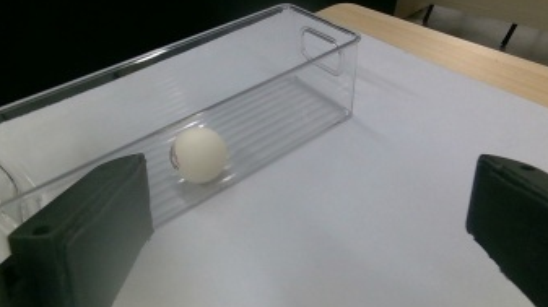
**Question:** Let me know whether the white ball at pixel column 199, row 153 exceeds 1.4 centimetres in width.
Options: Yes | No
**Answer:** Yes

